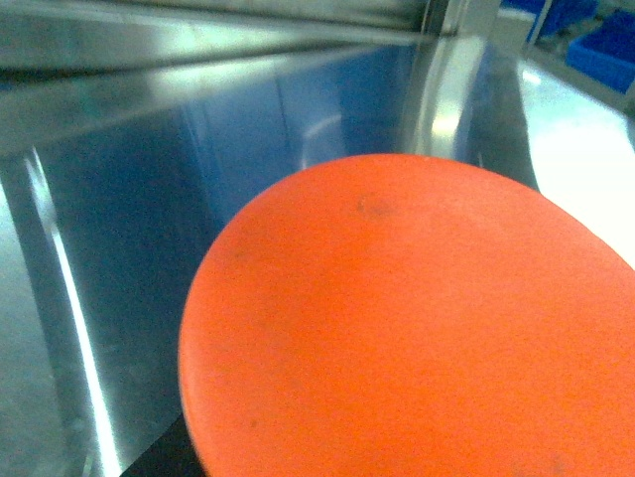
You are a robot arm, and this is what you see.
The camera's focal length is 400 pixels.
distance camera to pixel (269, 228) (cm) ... 7.8
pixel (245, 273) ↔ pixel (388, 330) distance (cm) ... 2.7
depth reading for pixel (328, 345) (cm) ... 6.3
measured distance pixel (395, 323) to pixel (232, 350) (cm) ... 2.7
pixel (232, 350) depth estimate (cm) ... 6.3
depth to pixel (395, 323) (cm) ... 6.6
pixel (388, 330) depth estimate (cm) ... 6.6
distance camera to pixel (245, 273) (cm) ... 7.2
